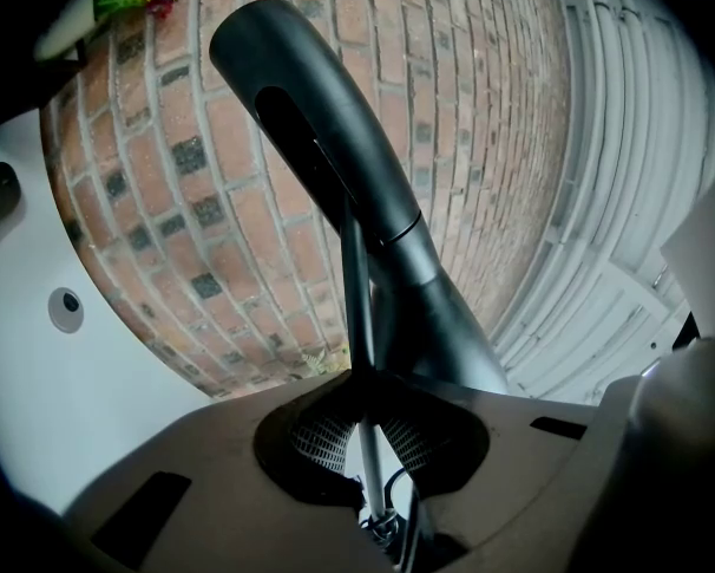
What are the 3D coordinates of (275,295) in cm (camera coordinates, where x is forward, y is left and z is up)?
(29.8, 14.4, -1.7)

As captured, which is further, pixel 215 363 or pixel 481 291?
pixel 481 291

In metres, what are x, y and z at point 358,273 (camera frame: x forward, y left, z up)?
(0.092, 0.000, 0.007)

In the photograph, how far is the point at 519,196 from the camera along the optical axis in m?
0.46

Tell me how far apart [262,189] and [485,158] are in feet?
1.57

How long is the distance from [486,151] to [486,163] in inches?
1.16

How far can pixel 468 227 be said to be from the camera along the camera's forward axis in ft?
1.39

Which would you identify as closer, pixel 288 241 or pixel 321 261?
pixel 288 241

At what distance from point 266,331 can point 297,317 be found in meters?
0.07

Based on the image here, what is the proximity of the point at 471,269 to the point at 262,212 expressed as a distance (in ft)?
2.06

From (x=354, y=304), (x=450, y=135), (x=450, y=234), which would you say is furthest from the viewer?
(x=450, y=234)

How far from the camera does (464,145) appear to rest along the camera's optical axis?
0.28m

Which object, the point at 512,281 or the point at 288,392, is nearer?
the point at 288,392

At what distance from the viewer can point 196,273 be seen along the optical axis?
215mm

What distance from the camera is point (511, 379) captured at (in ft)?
4.57

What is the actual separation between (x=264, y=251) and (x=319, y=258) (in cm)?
8.8

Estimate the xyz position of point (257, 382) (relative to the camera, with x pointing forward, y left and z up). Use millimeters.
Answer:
(405, 263, -251)

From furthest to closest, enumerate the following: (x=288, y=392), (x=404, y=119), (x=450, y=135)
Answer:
(x=450, y=135) > (x=404, y=119) > (x=288, y=392)

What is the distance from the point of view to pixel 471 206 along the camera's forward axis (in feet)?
1.25

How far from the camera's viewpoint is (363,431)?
9.6cm

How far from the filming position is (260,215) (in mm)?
218

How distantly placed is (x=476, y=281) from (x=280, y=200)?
71.3 cm

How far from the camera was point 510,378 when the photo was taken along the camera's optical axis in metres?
1.40
